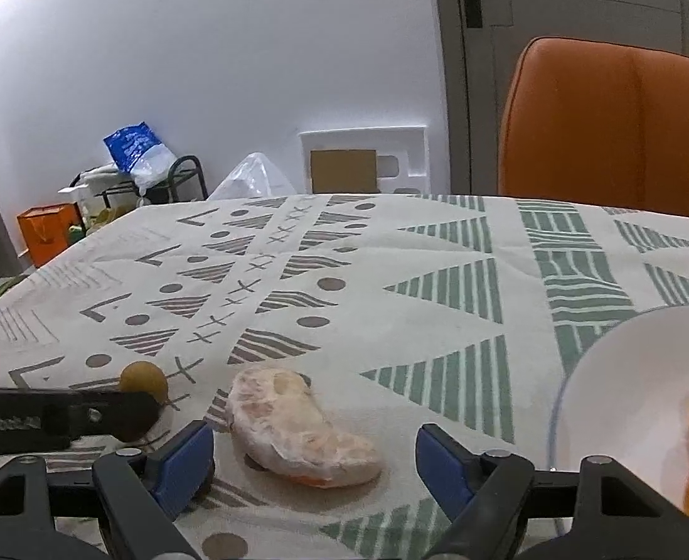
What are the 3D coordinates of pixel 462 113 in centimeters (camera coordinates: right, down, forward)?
(39.8, -56.2, 147.4)

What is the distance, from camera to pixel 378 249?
342 millimetres

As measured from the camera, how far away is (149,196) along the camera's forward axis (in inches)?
72.25

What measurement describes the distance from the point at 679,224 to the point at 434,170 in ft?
4.276

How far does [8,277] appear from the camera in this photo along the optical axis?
7.432 feet

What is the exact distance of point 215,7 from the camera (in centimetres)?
148.7

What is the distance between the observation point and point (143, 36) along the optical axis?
1604mm

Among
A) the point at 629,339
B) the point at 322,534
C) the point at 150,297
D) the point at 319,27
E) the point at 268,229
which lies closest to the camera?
the point at 322,534

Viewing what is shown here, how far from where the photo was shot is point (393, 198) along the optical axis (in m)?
0.433

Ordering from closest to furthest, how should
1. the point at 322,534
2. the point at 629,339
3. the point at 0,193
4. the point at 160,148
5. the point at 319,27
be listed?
the point at 322,534, the point at 629,339, the point at 319,27, the point at 160,148, the point at 0,193

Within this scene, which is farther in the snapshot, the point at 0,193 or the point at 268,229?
the point at 0,193

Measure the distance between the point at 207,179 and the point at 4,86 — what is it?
1.390 metres

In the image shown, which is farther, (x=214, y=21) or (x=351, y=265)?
(x=214, y=21)

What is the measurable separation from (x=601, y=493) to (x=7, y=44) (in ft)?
9.014

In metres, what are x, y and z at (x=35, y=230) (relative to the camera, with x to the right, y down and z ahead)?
(-1.646, -0.302, 2.114)

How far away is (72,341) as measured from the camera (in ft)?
0.921

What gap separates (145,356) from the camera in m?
0.254

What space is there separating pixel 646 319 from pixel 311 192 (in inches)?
62.39

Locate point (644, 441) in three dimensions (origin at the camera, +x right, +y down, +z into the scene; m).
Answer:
(0.129, 0.065, 0.160)

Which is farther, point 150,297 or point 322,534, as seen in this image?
point 150,297

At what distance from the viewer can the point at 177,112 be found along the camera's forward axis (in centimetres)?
175.2

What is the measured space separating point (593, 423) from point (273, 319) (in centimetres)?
18.7

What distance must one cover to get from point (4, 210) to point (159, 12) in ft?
5.062
